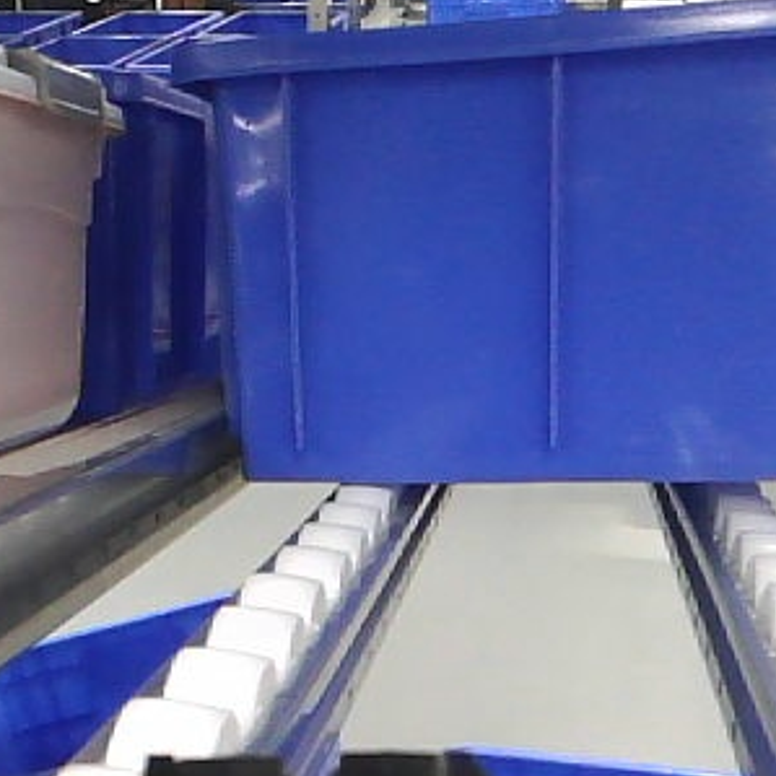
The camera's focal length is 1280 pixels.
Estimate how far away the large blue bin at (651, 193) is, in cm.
45.5
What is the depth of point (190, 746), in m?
0.28
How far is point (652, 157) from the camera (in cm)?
45.7
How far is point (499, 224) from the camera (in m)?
0.47
